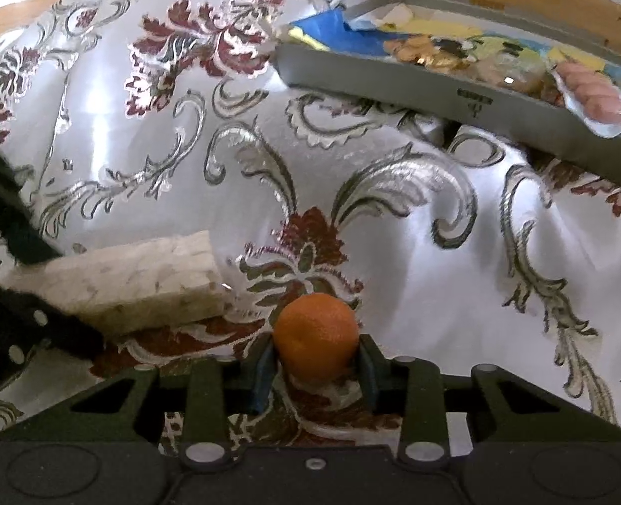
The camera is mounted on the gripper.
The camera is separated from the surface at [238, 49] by 29.0 cm.
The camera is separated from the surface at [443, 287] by 17.1 cm.
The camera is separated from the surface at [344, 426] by 14.1 cm.
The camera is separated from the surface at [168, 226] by 22.2 cm.
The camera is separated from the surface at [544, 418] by 5.9 cm.
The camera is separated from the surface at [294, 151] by 18.6 cm.
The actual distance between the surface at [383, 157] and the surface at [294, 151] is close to 4.7 cm.
